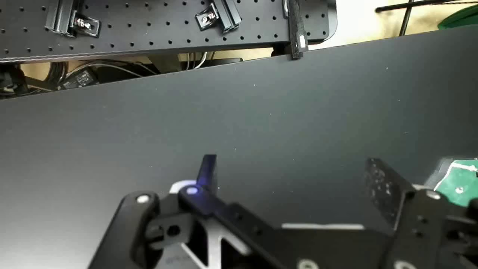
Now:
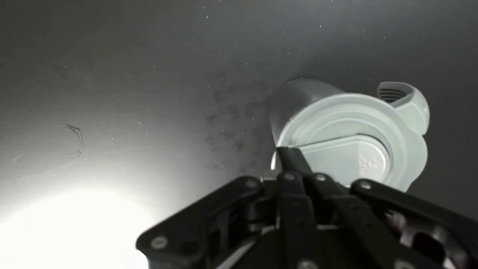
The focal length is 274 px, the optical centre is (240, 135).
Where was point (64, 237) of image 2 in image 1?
out of view
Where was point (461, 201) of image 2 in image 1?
out of view
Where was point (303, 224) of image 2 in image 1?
on the gripper
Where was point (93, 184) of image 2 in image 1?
out of view
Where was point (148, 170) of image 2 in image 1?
out of view
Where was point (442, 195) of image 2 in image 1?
out of view
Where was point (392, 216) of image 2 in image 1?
on the gripper
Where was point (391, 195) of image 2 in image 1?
on the gripper
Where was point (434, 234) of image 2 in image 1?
on the gripper
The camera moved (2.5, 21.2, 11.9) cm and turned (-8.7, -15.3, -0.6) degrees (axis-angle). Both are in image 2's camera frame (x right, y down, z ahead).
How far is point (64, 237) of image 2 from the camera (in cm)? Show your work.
Match in image 1: out of view, so can't triangulate
Depth ≈ 51.2 cm
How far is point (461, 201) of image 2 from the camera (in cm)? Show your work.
Match in image 1: out of view, so can't triangulate
Depth ≈ 41.9 cm
